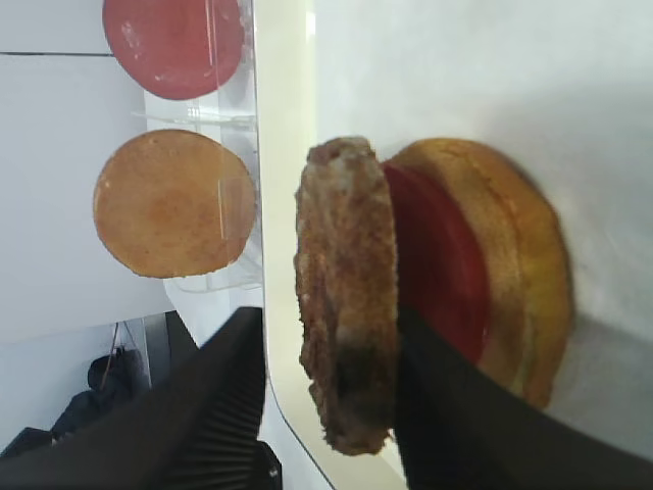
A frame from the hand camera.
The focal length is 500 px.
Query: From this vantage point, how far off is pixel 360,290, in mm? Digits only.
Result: 100
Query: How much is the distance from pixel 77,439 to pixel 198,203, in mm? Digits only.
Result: 253
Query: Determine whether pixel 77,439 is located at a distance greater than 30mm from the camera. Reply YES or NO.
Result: YES
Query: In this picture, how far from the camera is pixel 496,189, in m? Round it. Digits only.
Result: 0.13
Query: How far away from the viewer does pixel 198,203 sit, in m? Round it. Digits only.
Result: 0.31
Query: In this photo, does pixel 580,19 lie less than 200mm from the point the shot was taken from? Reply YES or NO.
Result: YES
